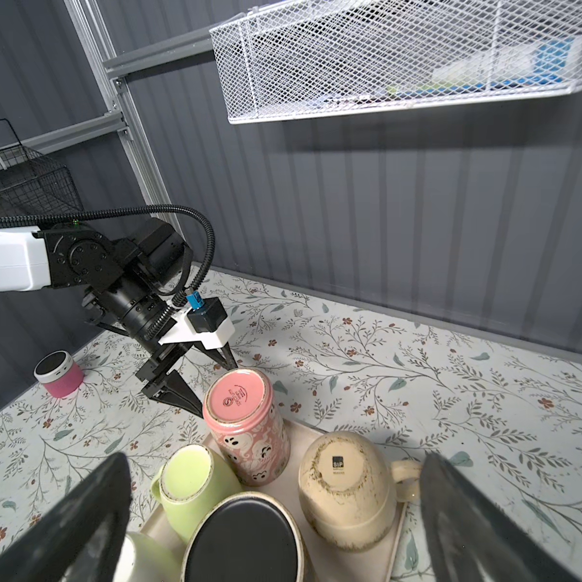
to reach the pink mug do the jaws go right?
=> no
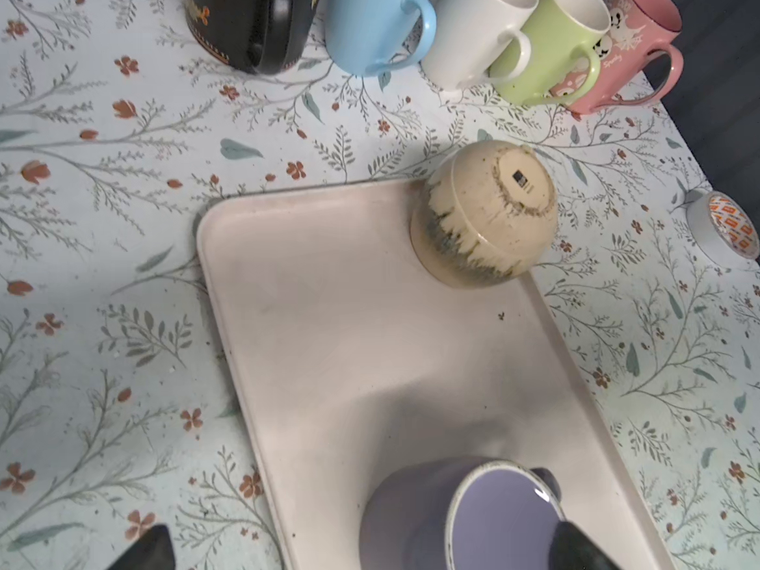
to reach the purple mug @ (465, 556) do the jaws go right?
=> yes
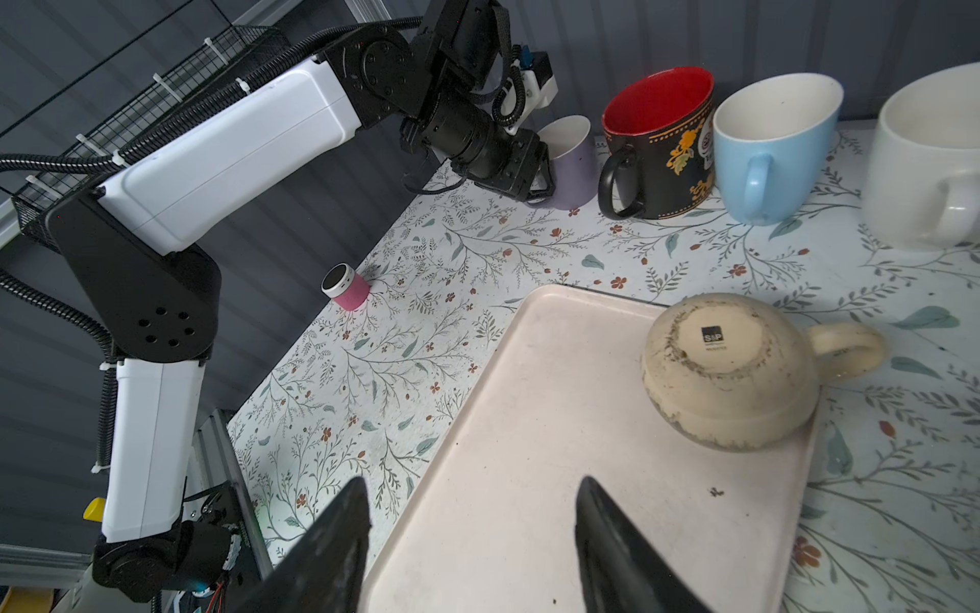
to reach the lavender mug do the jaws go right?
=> yes
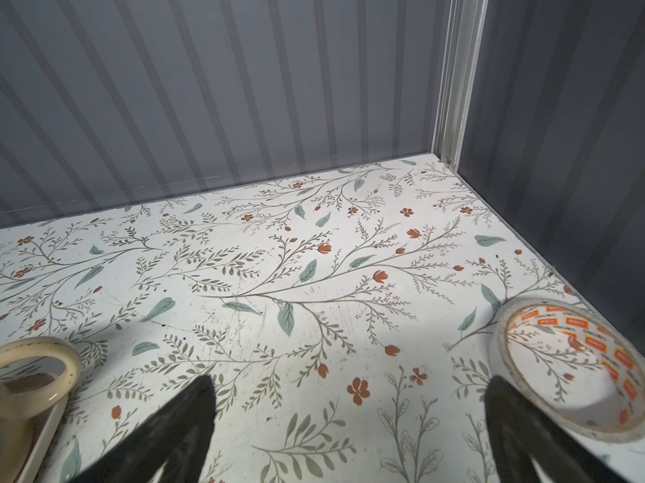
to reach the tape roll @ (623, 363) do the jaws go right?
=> yes
